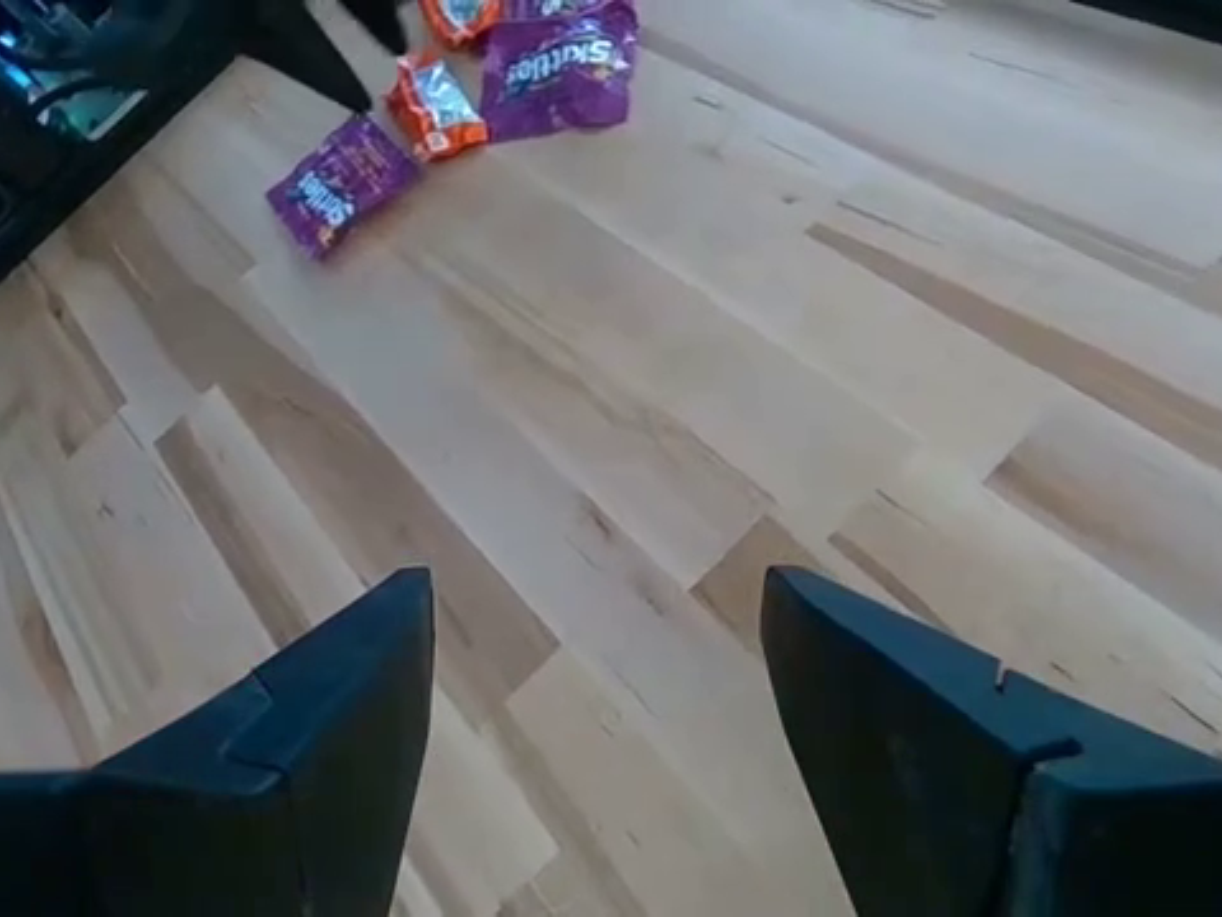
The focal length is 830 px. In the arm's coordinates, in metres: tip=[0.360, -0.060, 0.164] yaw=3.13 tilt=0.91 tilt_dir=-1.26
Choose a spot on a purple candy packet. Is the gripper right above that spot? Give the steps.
Purple candy packet: pixel (561, 52)
Where the gripper would land: (795, 772)
Offset right in the image ~ -0.061 m
Offset up in the image ~ 0.331 m
Image right, in the arm's axes = (cos(yaw), sin(yaw)) = (cos(3.13), sin(3.13)) = (-1.000, 0.012)
Image up, in the arm's axes = (-sin(yaw), cos(yaw)) = (-0.012, -1.000)
Move = offset right * image right + offset up * image up = -0.061 * (-1.000, 0.012) + 0.331 * (-0.012, -1.000) = (0.057, -0.332) m
New position = tip + move = (0.360, -0.060) + (0.057, -0.332) = (0.417, -0.392) m
Length of the move = sqrt(0.057**2 + (-0.332)**2) = 0.337 m
Lined up (within 0.02 m)? 0.337 >= 0.02, so no
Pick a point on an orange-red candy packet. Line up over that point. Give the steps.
Orange-red candy packet: pixel (444, 126)
Where the gripper would land: (795, 772)
Offset right in the image ~ -0.125 m
Offset up in the image ~ 0.311 m
Image right, in the arm's axes = (cos(yaw), sin(yaw)) = (cos(3.13), sin(3.13)) = (-1.000, 0.012)
Image up, in the arm's axes = (-sin(yaw), cos(yaw)) = (-0.012, -1.000)
Move = offset right * image right + offset up * image up = -0.125 * (-1.000, 0.012) + 0.311 * (-0.012, -1.000) = (0.121, -0.312) m
New position = tip + move = (0.360, -0.060) + (0.121, -0.312) = (0.481, -0.372) m
Length of the move = sqrt(0.121**2 + (-0.312)**2) = 0.335 m
Already lined up (within 0.02 m)? 0.335 >= 0.02, so no
